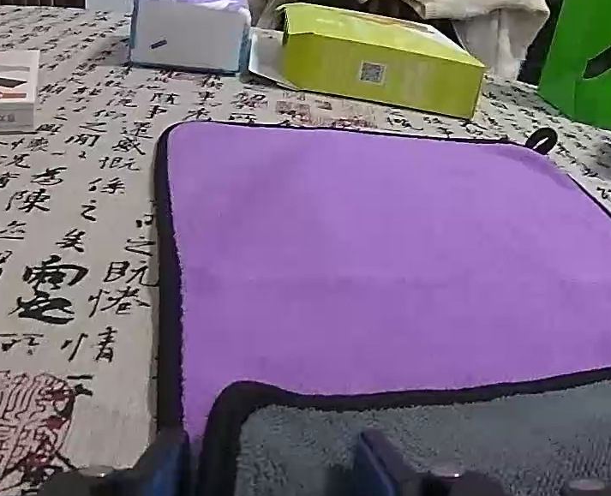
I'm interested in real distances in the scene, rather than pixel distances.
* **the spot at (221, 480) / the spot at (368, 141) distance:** 31 cm.
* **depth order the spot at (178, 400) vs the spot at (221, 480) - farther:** The spot at (178, 400).
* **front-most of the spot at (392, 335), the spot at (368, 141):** The spot at (392, 335).
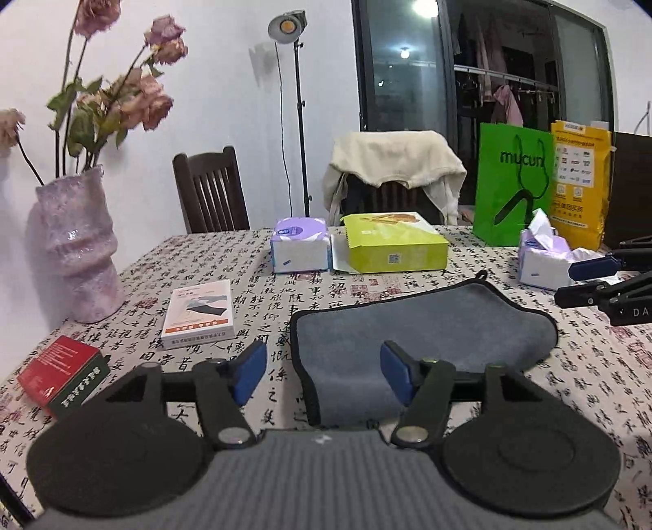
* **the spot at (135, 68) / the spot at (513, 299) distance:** 70 cm.
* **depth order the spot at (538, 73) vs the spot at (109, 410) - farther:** The spot at (538, 73).
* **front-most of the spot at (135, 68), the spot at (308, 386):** The spot at (308, 386).
